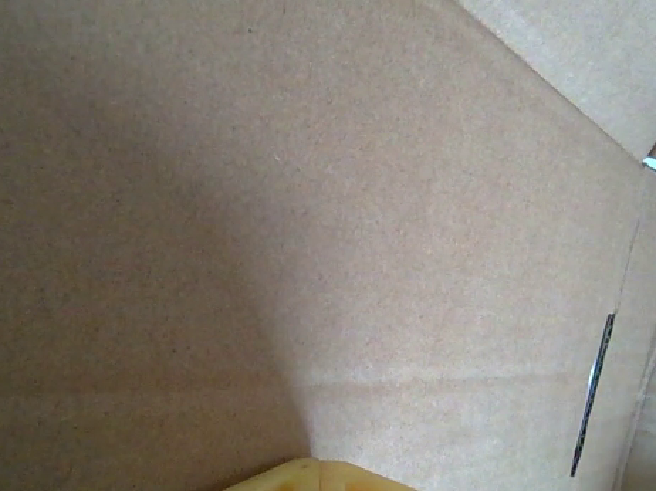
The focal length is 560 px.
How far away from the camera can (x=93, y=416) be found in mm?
65

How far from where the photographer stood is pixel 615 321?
0.684 feet

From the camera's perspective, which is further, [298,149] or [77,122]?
[298,149]

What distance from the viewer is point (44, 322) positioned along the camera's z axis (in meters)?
0.060

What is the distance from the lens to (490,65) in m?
0.119

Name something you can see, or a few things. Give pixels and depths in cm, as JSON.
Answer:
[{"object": "cardboard", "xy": [283, 196], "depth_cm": 8.4}]

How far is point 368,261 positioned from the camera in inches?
3.93

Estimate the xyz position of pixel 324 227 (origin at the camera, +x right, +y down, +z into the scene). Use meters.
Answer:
(-0.001, -0.003, 0.091)

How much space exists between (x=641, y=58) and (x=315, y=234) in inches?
4.98

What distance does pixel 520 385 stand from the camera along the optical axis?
155mm

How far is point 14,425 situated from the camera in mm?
58

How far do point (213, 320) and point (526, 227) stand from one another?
9.3 centimetres

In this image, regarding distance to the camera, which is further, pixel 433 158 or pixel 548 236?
pixel 548 236

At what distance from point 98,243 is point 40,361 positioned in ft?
0.048

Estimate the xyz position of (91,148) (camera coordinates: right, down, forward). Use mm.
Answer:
(-27, -11, 63)

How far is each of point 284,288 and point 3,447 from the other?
0.043 meters

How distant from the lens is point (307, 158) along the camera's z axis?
0.086 m

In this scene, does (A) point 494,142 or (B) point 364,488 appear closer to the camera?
(B) point 364,488
